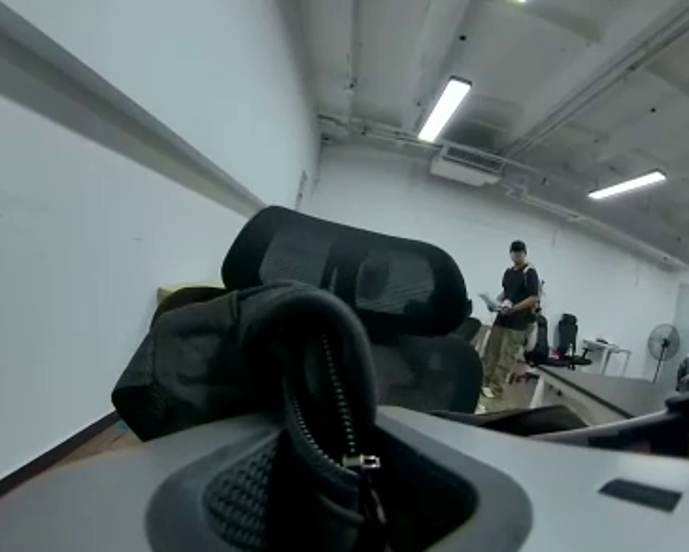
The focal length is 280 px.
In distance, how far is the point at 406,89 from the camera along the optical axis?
2.811 metres

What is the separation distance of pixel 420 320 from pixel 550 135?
379.5cm

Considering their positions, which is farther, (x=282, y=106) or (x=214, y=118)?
(x=282, y=106)

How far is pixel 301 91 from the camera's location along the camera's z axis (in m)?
2.465

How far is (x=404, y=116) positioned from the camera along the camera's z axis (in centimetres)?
332.2

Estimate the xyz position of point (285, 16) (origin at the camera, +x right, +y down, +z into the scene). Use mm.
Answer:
(-405, -1902, 1607)

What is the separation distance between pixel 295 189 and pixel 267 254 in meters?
3.061

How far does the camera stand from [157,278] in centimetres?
133.1

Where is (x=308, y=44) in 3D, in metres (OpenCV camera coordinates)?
(-0.305, -2.118, 2.147)

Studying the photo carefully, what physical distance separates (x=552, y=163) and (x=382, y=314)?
15.814 feet

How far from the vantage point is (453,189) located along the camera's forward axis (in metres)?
4.115

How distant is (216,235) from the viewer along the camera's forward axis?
74.41 inches

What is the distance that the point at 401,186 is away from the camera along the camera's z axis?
4.104m

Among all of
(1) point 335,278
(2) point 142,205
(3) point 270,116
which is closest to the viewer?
(1) point 335,278

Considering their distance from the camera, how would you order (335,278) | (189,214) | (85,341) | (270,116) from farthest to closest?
1. (270,116)
2. (189,214)
3. (85,341)
4. (335,278)

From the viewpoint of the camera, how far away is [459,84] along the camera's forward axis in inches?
78.60

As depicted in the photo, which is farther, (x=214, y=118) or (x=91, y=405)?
(x=214, y=118)

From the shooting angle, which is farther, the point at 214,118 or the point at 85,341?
the point at 214,118

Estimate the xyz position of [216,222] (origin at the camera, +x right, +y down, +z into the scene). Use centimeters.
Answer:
(-88.6, -37.2, 183.2)

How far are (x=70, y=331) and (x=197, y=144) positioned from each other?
0.990m

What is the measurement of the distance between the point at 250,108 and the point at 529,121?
324.7 cm

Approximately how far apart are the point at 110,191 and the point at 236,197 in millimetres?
1214

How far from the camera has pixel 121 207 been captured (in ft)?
3.187
